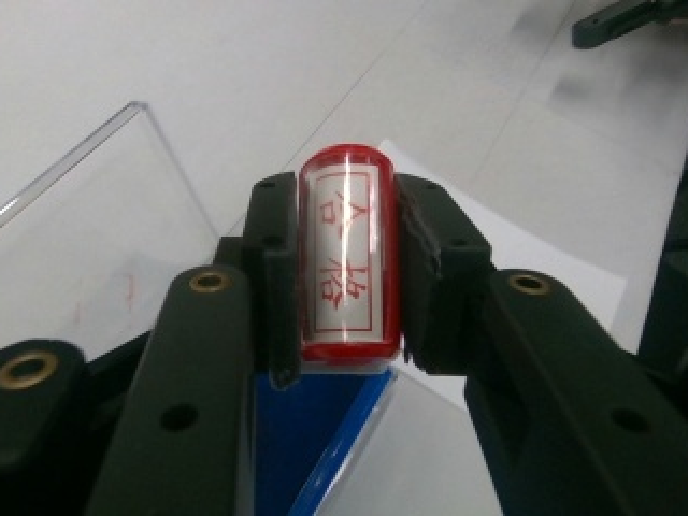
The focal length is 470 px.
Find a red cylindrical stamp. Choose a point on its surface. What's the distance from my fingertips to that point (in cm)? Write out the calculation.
Where the fingertips would meet: at (332, 237), depth: about 10.8 cm
Red cylindrical stamp: at (347, 211), depth: about 10.3 cm
Forward = object depth - fingertip depth = 10.3 - 10.8 = -0.5 cm
Right of the fingertips: about 0.3 cm
Down from the fingertips: about -0.6 cm
Total distance = sqrt(forward^2 + right^2 + down^2) = sqrt((-0.5)^2 + 0.3^2 + (-0.6)^2) = 0.8 cm
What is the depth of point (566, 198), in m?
0.27
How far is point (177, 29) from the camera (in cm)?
29.7
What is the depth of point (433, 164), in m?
0.27
